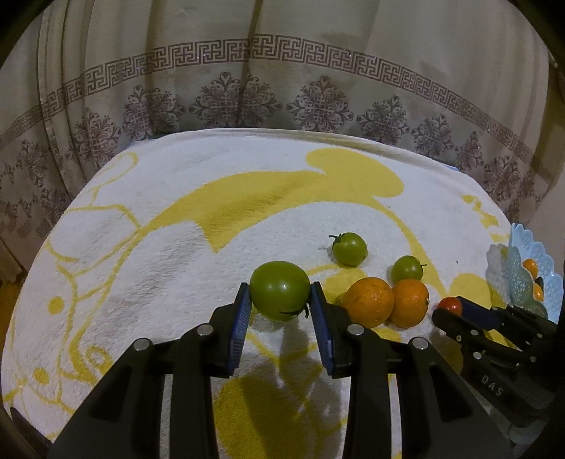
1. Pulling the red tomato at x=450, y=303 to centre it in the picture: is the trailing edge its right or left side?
Right
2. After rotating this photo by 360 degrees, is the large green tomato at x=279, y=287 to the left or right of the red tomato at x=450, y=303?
Left
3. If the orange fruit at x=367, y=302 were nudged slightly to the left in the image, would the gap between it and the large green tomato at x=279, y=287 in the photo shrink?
Yes
